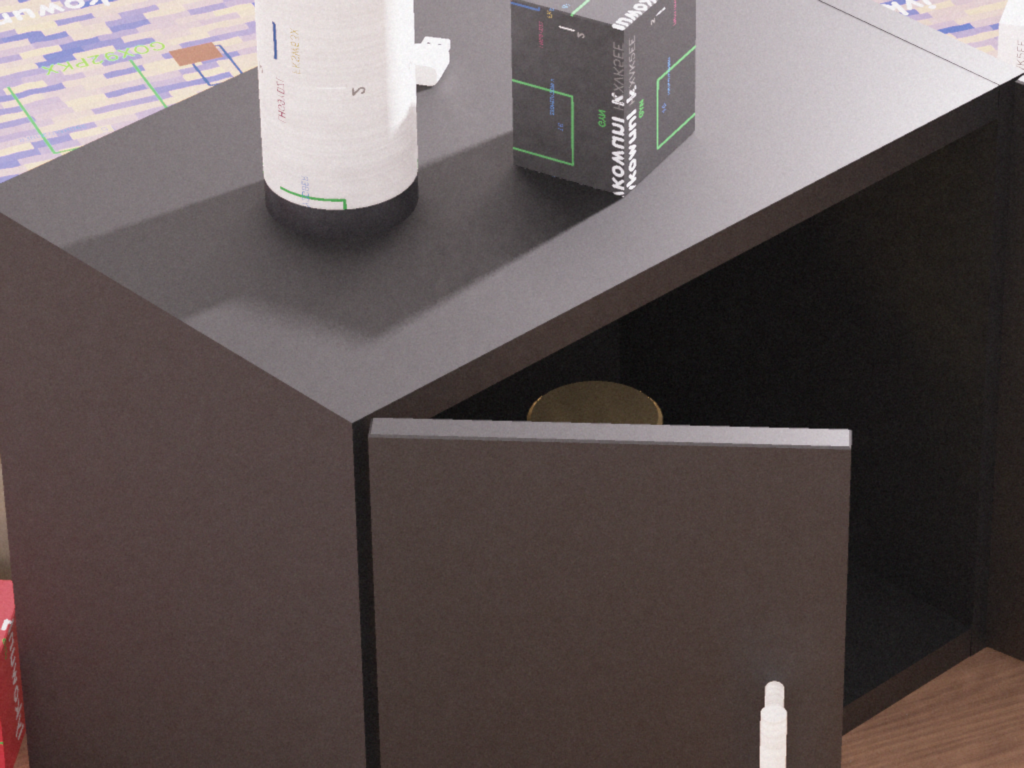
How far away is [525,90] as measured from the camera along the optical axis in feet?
6.63

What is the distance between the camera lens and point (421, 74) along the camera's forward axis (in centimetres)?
210.5

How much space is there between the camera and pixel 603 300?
6.425 ft

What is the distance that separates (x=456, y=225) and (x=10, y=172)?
2494 mm

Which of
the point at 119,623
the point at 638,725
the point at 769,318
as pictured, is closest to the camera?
the point at 638,725

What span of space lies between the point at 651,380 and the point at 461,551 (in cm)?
50.6

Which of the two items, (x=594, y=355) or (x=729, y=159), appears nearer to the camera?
(x=729, y=159)

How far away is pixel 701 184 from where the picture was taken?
203.0 centimetres

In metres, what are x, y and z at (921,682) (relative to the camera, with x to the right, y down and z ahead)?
(0.203, 0.148, 2.259)

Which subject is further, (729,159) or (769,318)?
(769,318)

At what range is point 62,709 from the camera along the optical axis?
2.16 m

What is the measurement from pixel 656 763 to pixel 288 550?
7.17 inches

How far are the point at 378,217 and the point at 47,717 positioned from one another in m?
0.33

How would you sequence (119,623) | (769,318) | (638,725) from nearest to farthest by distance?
1. (638,725)
2. (119,623)
3. (769,318)

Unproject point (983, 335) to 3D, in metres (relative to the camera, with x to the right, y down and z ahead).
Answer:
(0.226, -0.023, 2.177)

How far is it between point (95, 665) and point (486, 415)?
1.022 ft

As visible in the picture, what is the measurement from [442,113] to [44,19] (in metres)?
2.67

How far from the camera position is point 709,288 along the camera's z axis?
2.32 meters

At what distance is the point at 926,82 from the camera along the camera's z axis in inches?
82.81

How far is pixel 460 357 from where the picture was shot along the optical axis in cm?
191.5

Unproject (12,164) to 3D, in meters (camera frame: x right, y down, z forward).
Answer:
(-0.490, -0.215, 4.462)

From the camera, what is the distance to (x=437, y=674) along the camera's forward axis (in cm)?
193.2
